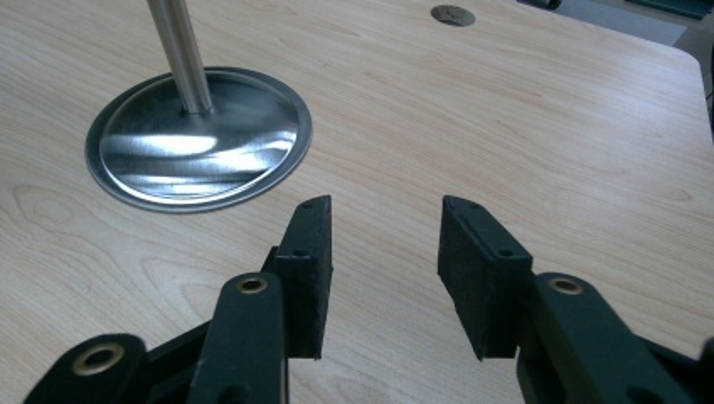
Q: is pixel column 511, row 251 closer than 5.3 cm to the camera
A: no
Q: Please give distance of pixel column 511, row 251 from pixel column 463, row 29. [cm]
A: 36.5 cm
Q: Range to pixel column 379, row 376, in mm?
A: 165 mm
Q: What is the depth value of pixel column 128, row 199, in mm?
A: 211 mm
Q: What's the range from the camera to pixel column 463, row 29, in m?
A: 0.375 m
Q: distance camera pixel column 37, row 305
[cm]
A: 17.2 cm
